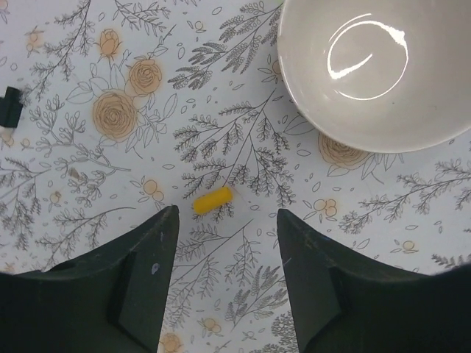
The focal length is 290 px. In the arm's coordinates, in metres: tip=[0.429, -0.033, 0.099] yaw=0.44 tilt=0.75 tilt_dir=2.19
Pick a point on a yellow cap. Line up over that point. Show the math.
Yellow cap: pixel (221, 196)
Going straight down, the gripper lands at: (244, 188)
Gap right in the image ~ -0.018 m
Gap up in the image ~ -0.007 m
Image right, in the arm's axes = (cos(yaw), sin(yaw)) = (cos(0.44), sin(0.44)) = (0.905, 0.426)
Image up, in the arm's axes = (-sin(yaw), cos(yaw)) = (-0.426, 0.905)
Move = gap right * image right + gap up * image up = -0.018 * (0.905, 0.426) + (-0.007) * (-0.426, 0.905) = (-0.013, -0.014) m
Target = tip + move = (0.429, -0.033) + (-0.013, -0.014) = (0.416, -0.047) m
Length of the move = sqrt((-0.013)**2 + (-0.014)**2) = 0.019 m
Already lined up (within 0.02 m)? 0.019 < 0.02, so yes
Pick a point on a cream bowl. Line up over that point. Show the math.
Cream bowl: pixel (377, 70)
Going straight down, the gripper lands at: (244, 188)
Gap right in the image ~ 0.088 m
Gap up in the image ~ 0.083 m
Image right, in the arm's axes = (cos(yaw), sin(yaw)) = (cos(0.44), sin(0.44)) = (0.905, 0.426)
Image up, in the arm's axes = (-sin(yaw), cos(yaw)) = (-0.426, 0.905)
Move = gap right * image right + gap up * image up = 0.088 * (0.905, 0.426) + 0.083 * (-0.426, 0.905) = (0.044, 0.113) m
Target = tip + move = (0.429, -0.033) + (0.044, 0.113) = (0.473, 0.080) m
Length of the move = sqrt(0.044**2 + 0.113**2) = 0.121 m
Already lined up (within 0.02 m)? 0.121 >= 0.02, so no
